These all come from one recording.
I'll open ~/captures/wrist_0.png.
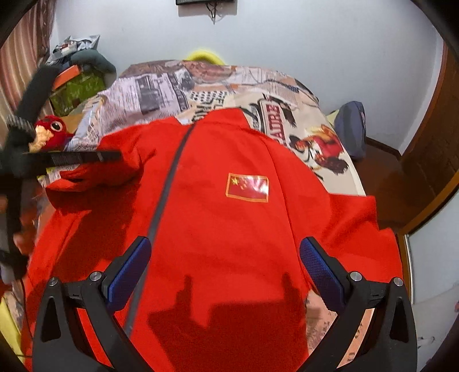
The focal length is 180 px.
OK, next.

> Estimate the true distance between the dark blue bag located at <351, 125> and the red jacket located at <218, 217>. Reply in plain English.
Best guess: 129.7 centimetres.
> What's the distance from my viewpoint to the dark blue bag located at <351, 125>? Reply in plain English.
96.4 centimetres, roughly.
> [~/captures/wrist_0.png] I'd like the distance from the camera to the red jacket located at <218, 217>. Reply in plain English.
Approximately 20.8 centimetres.
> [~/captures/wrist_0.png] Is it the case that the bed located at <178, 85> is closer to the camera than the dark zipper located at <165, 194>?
no
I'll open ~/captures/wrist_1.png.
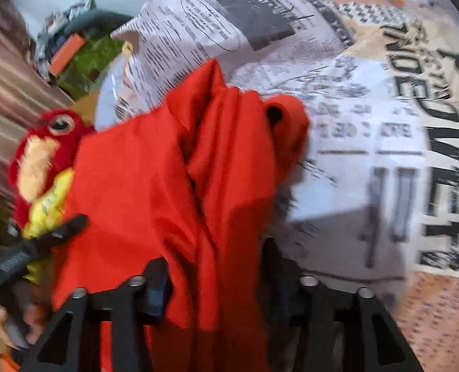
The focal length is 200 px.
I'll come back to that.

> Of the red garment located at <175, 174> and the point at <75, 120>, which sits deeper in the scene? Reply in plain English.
The farther one is the point at <75, 120>.
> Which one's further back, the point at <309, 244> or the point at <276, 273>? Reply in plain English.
The point at <309, 244> is further.
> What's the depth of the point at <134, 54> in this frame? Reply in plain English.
19.1 centimetres, roughly.
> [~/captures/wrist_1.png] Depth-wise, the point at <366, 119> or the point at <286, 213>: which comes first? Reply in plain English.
The point at <366, 119>, I think.
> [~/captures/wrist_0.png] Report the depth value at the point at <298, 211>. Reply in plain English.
Roughly 22.7 centimetres from the viewpoint.
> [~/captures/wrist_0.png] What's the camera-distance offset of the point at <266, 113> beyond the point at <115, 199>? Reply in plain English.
The point at <266, 113> is 15.8 centimetres farther back.
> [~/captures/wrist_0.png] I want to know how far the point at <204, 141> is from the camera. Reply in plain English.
Approximately 27.5 centimetres.
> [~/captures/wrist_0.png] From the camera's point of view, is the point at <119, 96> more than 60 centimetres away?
no
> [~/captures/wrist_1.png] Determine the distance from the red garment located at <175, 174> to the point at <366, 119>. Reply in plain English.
Roughly 10.2 centimetres in a straight line.
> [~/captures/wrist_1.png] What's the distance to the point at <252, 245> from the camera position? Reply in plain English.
About 8.3 centimetres from the camera.
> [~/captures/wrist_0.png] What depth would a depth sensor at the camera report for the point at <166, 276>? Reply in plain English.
Looks like 16.3 centimetres.
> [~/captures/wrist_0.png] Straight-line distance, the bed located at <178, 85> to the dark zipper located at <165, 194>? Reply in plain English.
Best guess: 41.2 centimetres.
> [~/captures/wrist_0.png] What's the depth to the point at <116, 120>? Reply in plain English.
41.0 centimetres.
